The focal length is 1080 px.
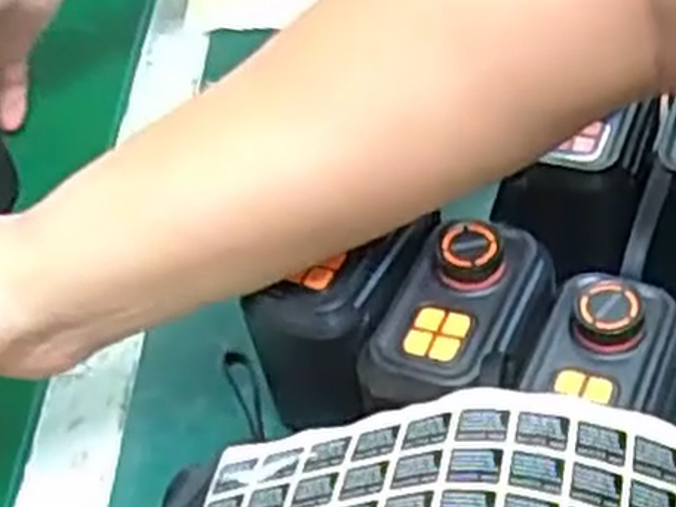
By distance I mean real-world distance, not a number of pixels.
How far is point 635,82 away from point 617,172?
9.3 centimetres

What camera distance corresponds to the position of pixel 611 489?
0.335 m

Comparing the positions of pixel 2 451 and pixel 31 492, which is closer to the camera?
pixel 31 492

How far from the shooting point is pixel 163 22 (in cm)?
72.1

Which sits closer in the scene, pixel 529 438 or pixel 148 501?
pixel 529 438

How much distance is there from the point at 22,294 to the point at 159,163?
0.062 metres

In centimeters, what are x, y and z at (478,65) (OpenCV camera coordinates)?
(4.6, -6.1, 35.6)

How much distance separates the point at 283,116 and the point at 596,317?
0.415 feet

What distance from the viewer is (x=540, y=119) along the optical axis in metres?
0.372

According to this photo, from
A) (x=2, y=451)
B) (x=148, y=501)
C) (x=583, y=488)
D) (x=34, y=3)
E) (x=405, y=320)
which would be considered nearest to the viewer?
(x=583, y=488)

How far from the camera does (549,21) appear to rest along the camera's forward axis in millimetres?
348

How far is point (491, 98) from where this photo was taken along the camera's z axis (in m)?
0.364

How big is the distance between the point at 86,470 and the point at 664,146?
0.284 metres

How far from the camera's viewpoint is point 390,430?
37.4 centimetres

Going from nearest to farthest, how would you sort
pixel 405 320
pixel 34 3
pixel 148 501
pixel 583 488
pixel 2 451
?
pixel 583 488 → pixel 405 320 → pixel 148 501 → pixel 2 451 → pixel 34 3

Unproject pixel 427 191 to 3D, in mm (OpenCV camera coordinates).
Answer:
(33, -22, 386)

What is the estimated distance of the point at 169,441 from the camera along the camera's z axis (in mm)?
492

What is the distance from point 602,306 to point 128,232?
0.537 ft

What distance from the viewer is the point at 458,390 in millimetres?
371

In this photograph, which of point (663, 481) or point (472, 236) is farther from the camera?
point (472, 236)

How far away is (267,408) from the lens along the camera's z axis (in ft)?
1.615

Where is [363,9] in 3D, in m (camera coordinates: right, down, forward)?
(0.010, -0.078, 0.362)

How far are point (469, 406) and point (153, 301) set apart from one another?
11.7 centimetres
